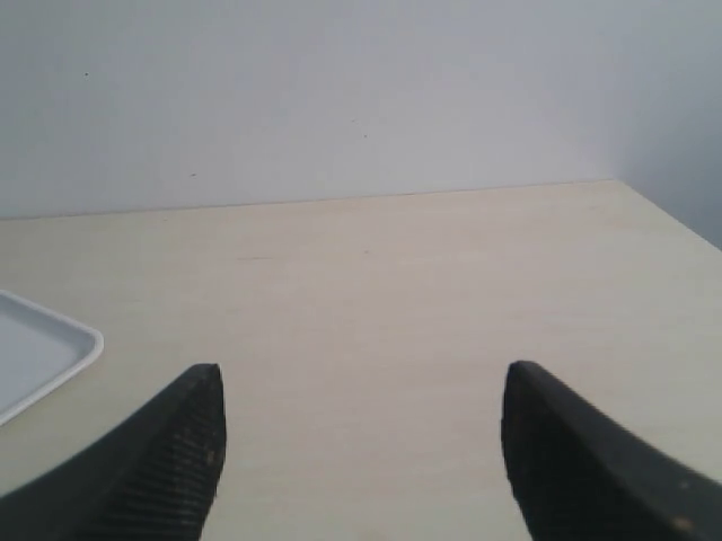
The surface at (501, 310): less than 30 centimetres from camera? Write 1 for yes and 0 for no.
0

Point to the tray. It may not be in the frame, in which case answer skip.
(45, 351)

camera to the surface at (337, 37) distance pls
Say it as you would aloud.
Fifty-seven centimetres

